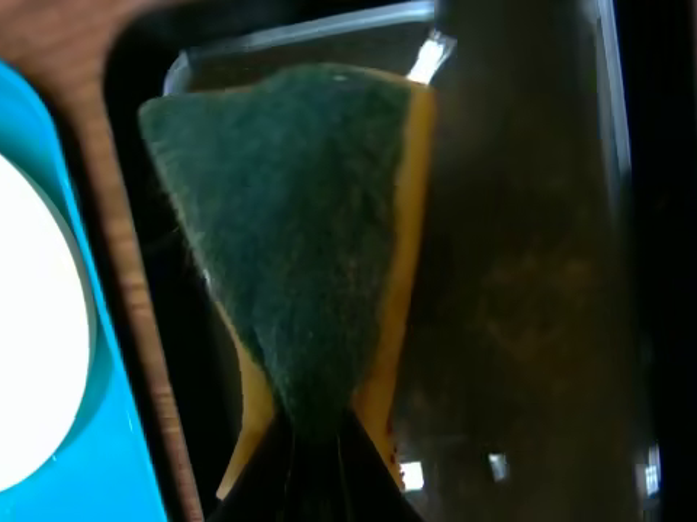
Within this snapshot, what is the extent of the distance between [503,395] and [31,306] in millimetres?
220

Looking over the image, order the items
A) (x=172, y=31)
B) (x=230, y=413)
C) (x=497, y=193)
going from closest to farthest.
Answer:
(x=172, y=31)
(x=497, y=193)
(x=230, y=413)

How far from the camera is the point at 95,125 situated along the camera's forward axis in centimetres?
20.2

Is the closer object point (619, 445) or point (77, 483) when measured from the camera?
point (619, 445)

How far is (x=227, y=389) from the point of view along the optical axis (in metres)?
0.211

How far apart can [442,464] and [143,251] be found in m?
0.156

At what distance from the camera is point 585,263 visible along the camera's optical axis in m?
0.192

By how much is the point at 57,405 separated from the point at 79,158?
0.390 ft

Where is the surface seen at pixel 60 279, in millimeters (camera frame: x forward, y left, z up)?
(207, 133, -8)

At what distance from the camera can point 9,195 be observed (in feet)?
0.662

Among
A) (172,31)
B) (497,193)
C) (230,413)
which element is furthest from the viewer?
(230,413)

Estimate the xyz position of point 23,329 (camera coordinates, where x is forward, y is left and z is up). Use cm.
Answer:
(21.6, 15.8, -3.4)

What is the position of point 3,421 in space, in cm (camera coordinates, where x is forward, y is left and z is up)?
(22.5, 17.5, -8.2)

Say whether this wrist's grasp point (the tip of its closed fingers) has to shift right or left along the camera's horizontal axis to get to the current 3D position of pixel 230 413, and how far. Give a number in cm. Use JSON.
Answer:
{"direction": "left", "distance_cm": 4.7}

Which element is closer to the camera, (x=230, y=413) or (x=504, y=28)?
(x=504, y=28)

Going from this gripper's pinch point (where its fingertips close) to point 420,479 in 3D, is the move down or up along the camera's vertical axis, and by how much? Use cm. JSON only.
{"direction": "down", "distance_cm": 6.3}

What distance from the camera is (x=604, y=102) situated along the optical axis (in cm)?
18.0

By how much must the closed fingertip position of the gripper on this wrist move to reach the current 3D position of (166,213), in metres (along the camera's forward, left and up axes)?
(0.086, 0.065, 0.053)

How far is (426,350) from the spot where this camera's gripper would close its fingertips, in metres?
0.116

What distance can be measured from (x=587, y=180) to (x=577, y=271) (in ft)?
0.117

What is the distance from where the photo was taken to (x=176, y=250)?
0.186m

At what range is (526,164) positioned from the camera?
0.617 feet

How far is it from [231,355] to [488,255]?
0.119 metres

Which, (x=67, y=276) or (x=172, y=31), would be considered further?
(x=67, y=276)

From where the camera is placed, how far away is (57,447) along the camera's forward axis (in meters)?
0.219

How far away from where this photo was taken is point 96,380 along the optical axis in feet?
0.722
